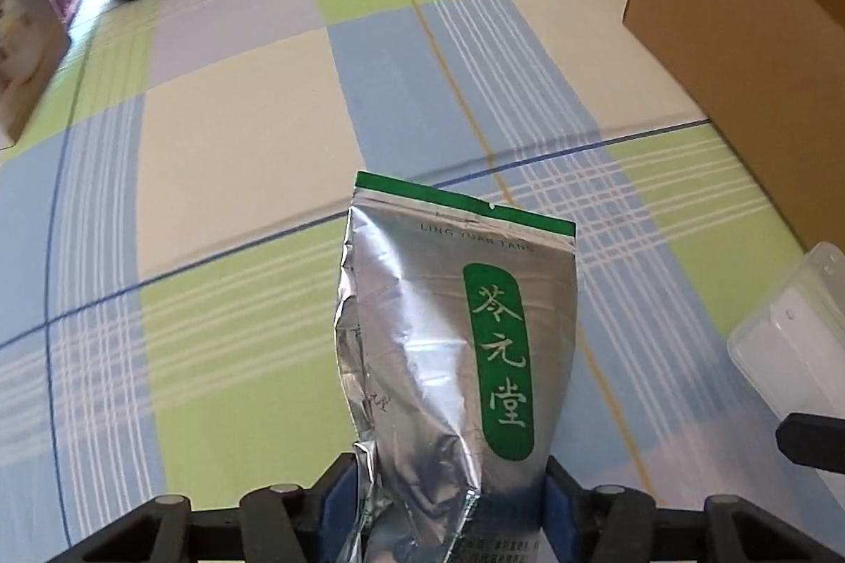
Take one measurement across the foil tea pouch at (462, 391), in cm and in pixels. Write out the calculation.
Physical size ≈ 6.1 cm
Opposite edges: (345, 391), (565, 391)
Size in pixels = 565 - 345 = 220 px
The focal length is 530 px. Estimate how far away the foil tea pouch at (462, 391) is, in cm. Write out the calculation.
Distance from the camera = focal length * physical size / size in pixels = 530 * 6.1 / 220 = 14.7 cm
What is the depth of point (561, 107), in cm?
30.9
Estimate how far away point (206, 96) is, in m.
0.311
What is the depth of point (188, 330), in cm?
25.3
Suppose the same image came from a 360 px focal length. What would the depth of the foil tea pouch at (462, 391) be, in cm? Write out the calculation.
Distance from the camera = focal length * physical size / size in pixels = 360 * 6.1 / 220 = 10.0 cm
